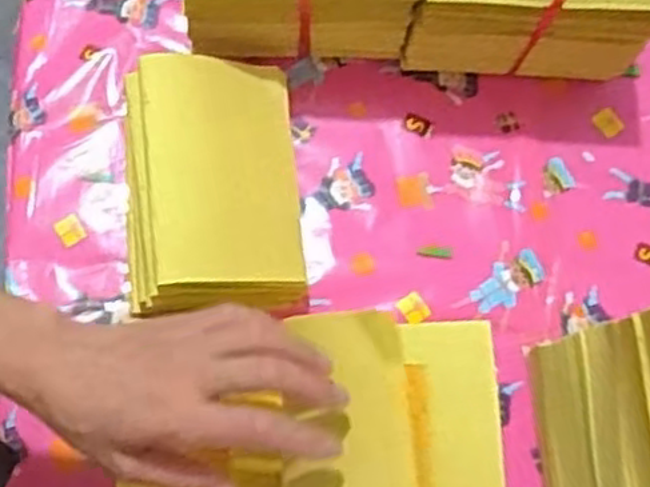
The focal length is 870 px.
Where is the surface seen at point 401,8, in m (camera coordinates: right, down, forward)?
(0.051, -0.159, 0.592)

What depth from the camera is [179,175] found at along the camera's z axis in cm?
57.1

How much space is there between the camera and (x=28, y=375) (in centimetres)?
42.0

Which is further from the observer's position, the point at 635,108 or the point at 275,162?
the point at 635,108

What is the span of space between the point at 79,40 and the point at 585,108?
39.8 centimetres

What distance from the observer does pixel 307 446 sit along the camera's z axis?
43.0cm

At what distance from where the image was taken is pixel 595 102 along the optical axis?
27.40 inches

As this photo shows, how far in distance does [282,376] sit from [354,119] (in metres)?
0.295

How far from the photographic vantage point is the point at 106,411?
42.0cm

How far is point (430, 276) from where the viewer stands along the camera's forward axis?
0.649 m

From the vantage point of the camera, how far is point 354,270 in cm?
64.6

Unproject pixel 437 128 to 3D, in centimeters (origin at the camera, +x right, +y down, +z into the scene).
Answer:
(8.4, -8.8, 67.6)

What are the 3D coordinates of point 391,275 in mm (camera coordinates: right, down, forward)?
(47, 23, 646)

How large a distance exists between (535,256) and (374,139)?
14.7 cm

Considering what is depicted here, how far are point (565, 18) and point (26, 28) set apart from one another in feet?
1.316

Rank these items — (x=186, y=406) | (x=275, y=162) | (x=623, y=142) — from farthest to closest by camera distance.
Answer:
(x=623, y=142)
(x=275, y=162)
(x=186, y=406)

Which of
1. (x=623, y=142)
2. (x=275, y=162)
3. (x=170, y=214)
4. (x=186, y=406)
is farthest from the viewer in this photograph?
(x=623, y=142)

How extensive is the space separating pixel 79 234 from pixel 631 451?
0.393m

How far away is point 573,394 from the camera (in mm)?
566

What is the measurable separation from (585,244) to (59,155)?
1.307 feet

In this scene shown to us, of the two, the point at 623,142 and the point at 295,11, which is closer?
the point at 295,11

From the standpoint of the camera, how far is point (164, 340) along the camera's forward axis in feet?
1.447

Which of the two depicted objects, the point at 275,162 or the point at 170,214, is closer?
the point at 170,214
